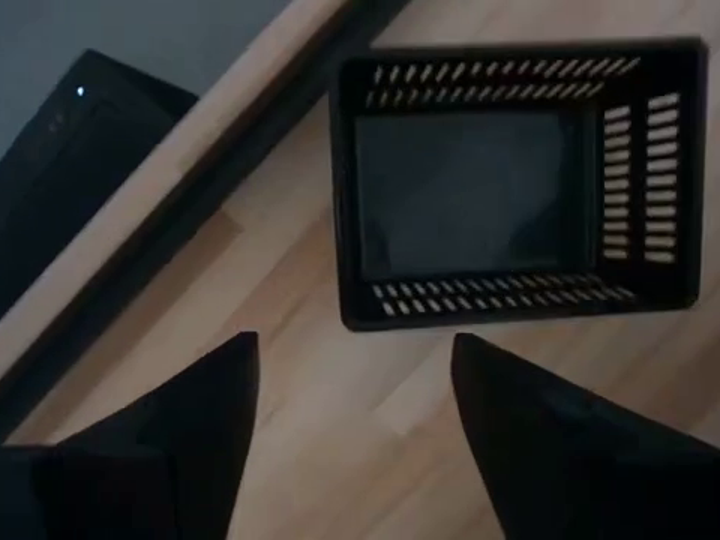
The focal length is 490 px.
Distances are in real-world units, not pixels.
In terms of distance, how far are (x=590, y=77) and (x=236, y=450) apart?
22.3 centimetres

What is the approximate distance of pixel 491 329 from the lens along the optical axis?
26.3cm

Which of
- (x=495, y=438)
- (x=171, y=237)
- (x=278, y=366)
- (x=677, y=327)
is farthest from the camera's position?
(x=677, y=327)

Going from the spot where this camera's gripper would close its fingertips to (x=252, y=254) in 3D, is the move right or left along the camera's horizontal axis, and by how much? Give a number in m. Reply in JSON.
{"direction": "left", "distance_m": 0.055}

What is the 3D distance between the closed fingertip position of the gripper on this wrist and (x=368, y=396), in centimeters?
15.4

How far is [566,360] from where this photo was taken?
0.887 feet

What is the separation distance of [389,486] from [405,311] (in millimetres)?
112

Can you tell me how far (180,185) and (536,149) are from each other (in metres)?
0.178

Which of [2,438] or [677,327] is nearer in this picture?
[2,438]

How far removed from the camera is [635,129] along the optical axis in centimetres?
23.7

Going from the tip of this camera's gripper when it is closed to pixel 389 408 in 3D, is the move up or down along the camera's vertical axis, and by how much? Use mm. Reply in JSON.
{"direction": "down", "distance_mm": 54}

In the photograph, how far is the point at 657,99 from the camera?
0.226 metres

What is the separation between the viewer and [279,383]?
249 millimetres

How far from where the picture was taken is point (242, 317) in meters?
0.243

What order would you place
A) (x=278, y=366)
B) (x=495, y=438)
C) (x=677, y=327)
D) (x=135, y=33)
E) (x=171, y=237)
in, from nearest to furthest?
(x=495, y=438) → (x=171, y=237) → (x=278, y=366) → (x=677, y=327) → (x=135, y=33)

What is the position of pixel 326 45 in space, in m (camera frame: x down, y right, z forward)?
(-0.103, -0.016, 0.224)

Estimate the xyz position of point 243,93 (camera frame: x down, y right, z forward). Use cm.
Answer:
(-8.2, -5.4, 22.1)

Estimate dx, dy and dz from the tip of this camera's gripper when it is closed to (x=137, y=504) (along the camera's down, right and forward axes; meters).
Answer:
(0.003, -0.023, -0.065)

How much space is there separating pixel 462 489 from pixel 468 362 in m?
0.202

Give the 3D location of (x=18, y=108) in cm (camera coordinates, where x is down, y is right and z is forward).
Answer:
(-32.5, -68.7, 91.8)

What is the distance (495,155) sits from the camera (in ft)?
0.836

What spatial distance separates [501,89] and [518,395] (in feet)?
0.610

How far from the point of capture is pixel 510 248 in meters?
0.259

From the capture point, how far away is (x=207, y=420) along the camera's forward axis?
66mm

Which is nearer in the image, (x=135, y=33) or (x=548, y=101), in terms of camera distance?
(x=548, y=101)

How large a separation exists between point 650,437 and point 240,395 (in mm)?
61

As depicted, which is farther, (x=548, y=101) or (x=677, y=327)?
(x=677, y=327)
